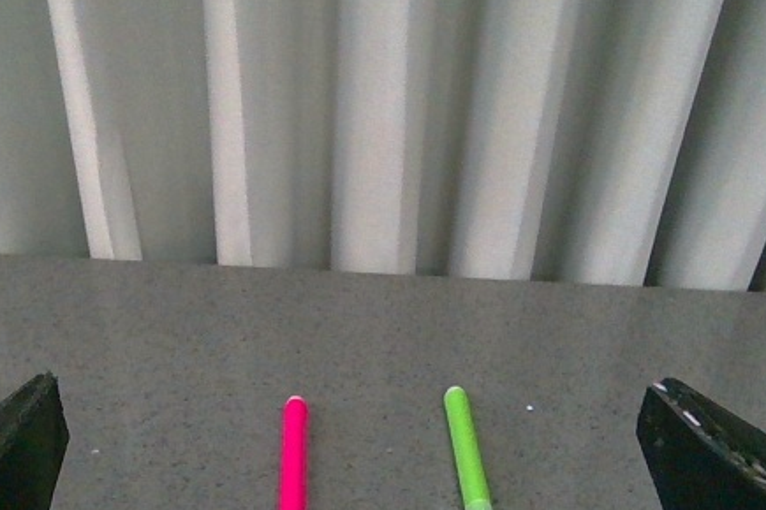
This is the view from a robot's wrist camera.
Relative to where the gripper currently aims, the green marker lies 105 millimetres right and 261 millimetres down.
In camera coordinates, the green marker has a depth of 431 millimetres.
